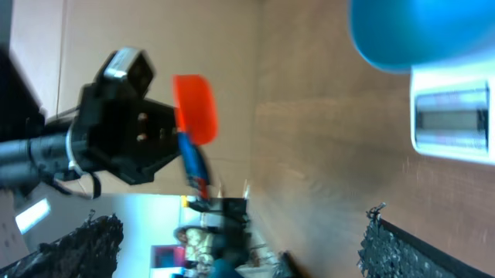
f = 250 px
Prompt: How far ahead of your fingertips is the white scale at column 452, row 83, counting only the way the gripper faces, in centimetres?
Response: 15.7 cm ahead.

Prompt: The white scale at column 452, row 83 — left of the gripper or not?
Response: No.

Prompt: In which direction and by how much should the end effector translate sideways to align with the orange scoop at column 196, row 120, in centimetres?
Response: Just about 3.7 cm to the left.

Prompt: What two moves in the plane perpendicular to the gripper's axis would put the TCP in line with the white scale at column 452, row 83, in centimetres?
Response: Move 18.8 cm to the right and 2.2 cm up.

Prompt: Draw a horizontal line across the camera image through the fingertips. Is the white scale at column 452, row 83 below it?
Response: No.

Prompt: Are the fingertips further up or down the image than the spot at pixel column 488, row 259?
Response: The fingertips are further up in the image.

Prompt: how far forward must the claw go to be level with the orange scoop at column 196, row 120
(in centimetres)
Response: 10.7 cm ahead.

